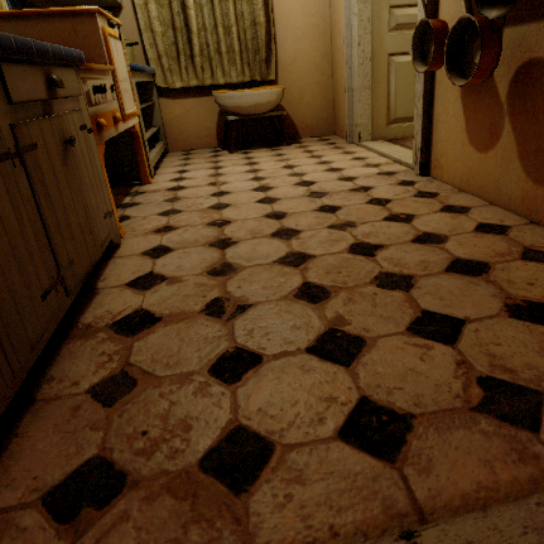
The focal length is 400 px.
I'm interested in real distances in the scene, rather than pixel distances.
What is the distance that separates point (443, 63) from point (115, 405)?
1973 millimetres

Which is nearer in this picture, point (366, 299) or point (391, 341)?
point (391, 341)

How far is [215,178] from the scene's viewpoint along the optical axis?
2.94 m

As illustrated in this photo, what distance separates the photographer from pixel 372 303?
48.5 inches

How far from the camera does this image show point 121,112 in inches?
90.8

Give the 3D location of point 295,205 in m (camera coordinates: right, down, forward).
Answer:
(0.14, -0.37, 2.19)

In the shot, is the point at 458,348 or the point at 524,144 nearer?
the point at 458,348

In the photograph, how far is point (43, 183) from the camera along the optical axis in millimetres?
1159

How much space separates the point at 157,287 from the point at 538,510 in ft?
4.01

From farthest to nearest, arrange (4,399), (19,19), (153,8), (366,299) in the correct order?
(153,8)
(19,19)
(366,299)
(4,399)

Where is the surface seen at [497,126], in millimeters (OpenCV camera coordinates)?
(1057, -679, 1770)

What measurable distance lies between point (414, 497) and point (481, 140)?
5.86 feet

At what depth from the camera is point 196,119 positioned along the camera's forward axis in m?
4.14

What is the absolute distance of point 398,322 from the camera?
3.71ft

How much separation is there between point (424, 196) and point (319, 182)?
712mm

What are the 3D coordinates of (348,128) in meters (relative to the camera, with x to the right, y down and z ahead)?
(0.74, -1.38, 3.72)

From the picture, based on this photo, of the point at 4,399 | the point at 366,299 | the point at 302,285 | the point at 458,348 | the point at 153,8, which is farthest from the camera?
the point at 153,8

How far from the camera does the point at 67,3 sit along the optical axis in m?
3.35

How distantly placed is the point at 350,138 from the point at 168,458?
350 centimetres

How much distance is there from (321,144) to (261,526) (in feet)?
11.9

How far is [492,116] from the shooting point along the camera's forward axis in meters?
1.79

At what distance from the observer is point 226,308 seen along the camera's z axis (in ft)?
4.26

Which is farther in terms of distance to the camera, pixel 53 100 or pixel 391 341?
pixel 53 100
